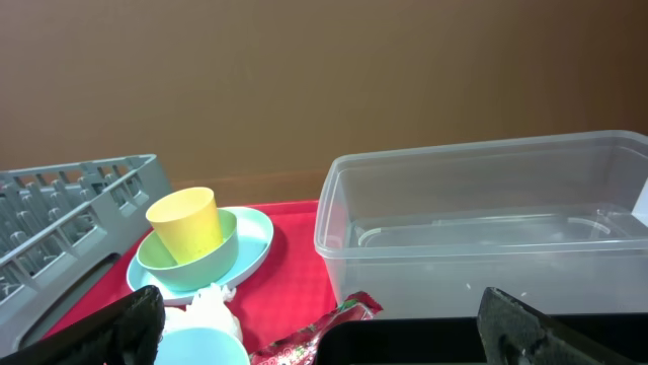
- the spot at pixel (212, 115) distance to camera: 0.621 m.
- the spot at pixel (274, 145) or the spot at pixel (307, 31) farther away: The spot at pixel (274, 145).
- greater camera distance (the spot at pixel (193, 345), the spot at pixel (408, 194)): The spot at pixel (408, 194).
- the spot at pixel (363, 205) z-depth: 0.408 m.
